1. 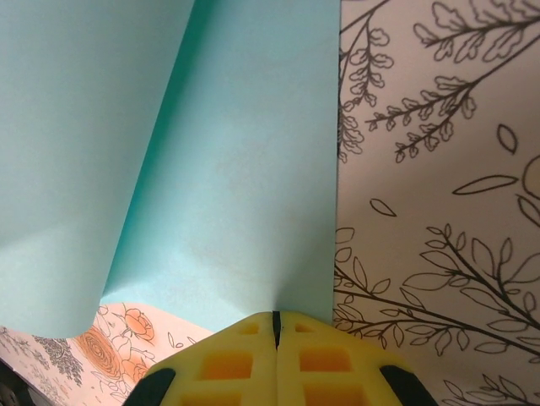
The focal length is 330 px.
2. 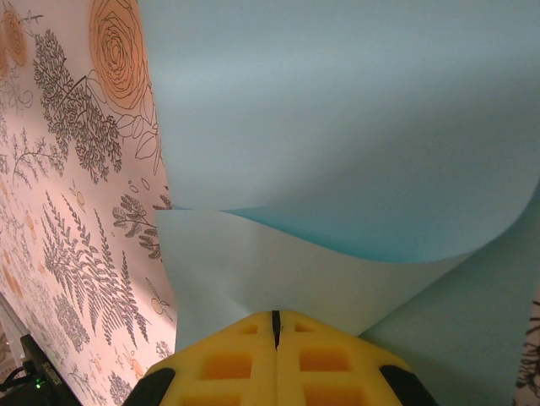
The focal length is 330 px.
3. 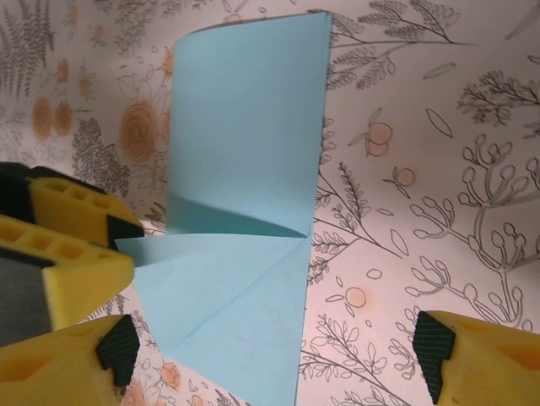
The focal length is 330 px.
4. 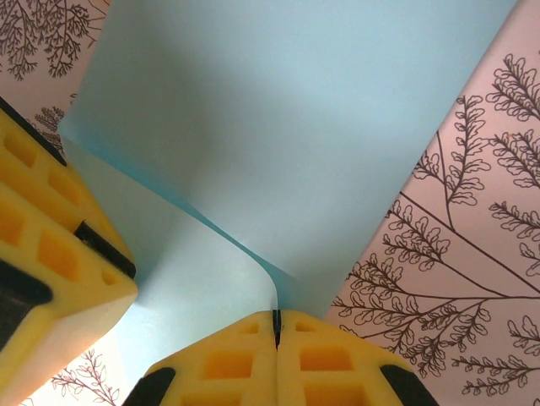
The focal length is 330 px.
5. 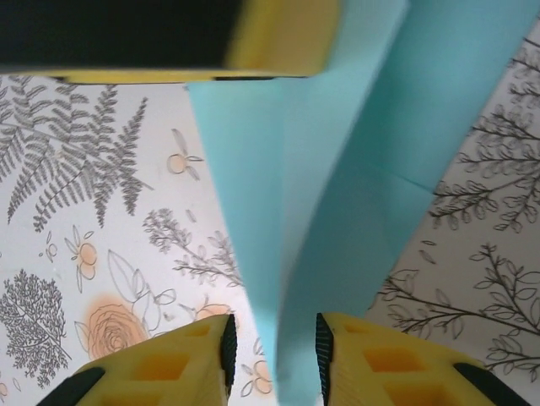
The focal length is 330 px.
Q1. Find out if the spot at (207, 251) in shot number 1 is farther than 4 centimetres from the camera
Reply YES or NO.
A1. YES

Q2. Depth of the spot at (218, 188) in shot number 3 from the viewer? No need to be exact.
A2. 18 centimetres

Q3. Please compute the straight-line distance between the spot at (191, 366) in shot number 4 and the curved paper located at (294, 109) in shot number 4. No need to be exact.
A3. 7 centimetres

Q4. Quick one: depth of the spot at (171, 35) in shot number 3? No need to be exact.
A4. 20 centimetres

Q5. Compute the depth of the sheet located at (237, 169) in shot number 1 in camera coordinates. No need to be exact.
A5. 8 centimetres

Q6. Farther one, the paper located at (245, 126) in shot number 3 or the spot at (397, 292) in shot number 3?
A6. The paper located at (245, 126) in shot number 3

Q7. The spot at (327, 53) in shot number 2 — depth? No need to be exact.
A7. 7 centimetres

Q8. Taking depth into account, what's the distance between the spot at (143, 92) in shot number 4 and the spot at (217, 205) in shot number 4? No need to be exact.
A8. 4 centimetres

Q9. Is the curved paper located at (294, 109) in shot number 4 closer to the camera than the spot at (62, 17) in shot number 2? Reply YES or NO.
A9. YES

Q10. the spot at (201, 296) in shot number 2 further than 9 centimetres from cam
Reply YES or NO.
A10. YES

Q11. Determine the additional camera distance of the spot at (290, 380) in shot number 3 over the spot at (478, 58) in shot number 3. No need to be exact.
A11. 5 centimetres

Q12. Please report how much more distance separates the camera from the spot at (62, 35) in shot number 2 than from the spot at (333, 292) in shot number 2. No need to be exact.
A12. 6 centimetres

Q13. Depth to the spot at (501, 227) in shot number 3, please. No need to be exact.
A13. 11 centimetres

